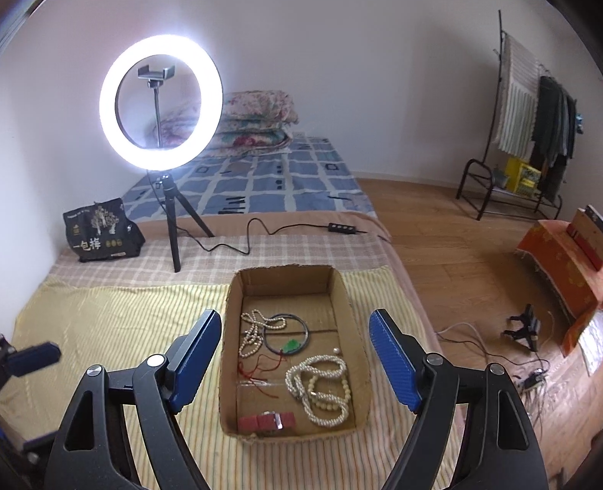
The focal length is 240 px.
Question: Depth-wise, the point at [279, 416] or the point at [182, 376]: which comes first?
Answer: the point at [182, 376]

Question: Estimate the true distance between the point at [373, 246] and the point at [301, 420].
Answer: 39 centimeters

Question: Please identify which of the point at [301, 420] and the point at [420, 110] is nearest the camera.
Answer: the point at [301, 420]

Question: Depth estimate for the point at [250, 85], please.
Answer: 125 centimeters

